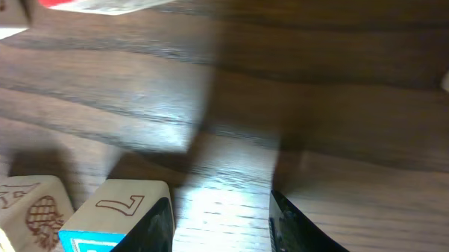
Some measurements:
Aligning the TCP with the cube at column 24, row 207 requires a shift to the left.
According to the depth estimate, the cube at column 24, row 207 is 94 mm from the camera.
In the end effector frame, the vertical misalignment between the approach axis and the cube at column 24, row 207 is 3 mm up.
